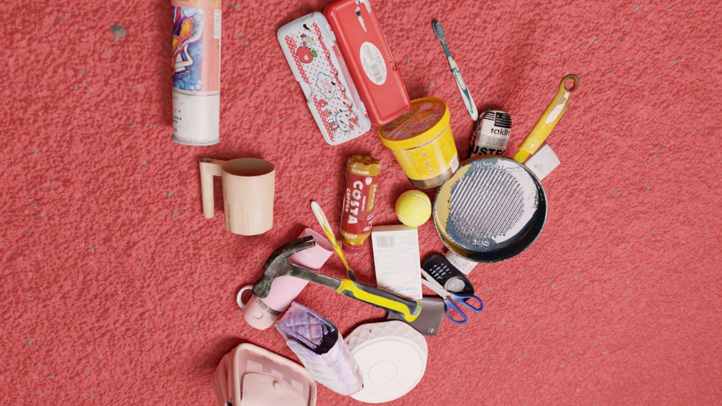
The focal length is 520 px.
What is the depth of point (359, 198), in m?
0.876
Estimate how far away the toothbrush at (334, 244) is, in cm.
94.6
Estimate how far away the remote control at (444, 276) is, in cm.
103.4
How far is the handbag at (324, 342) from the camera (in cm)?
93.5
